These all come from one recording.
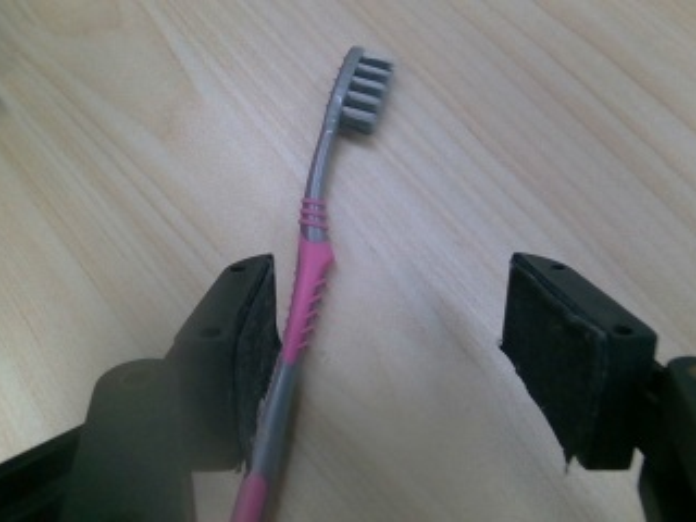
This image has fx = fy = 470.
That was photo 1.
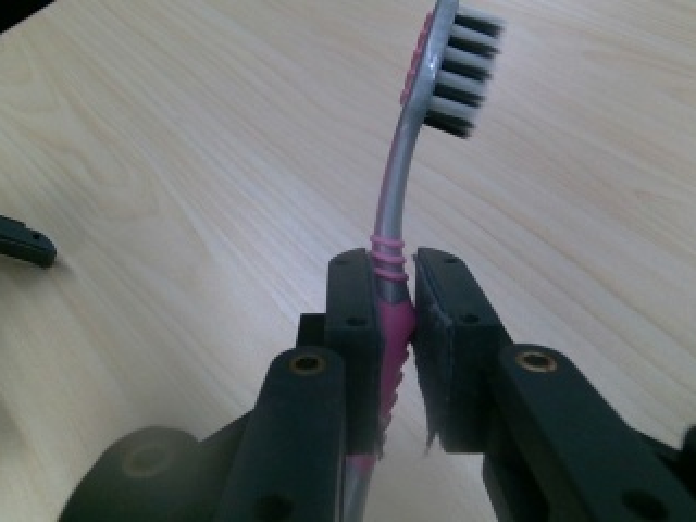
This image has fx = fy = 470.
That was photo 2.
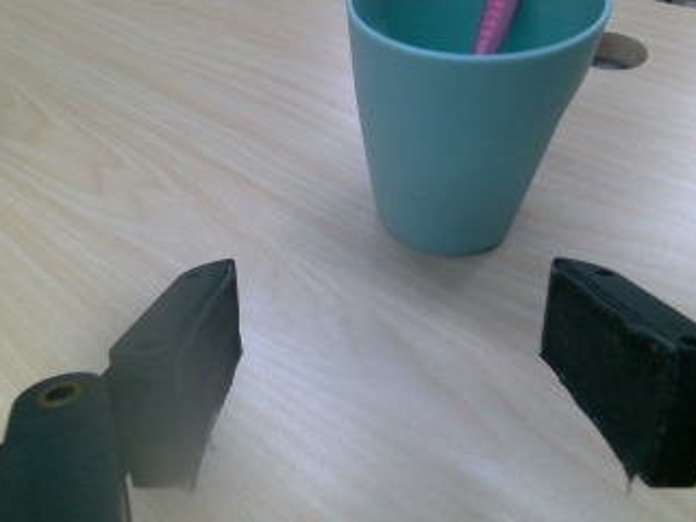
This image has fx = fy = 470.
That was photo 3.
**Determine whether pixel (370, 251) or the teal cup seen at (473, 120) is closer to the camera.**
the teal cup seen at (473, 120)

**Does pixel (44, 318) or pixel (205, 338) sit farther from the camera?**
pixel (44, 318)

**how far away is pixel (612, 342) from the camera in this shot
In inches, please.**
about 3.1 inches

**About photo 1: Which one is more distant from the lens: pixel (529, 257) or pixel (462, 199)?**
pixel (462, 199)

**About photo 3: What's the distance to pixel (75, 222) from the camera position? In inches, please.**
about 9.8 inches

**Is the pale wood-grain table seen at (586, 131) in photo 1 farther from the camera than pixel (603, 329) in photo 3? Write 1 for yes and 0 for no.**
1

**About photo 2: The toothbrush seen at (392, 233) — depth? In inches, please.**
about 4.0 inches

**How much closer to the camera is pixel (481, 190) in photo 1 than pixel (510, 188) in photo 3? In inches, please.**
1.0 inches

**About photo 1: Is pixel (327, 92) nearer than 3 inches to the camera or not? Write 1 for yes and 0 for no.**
0

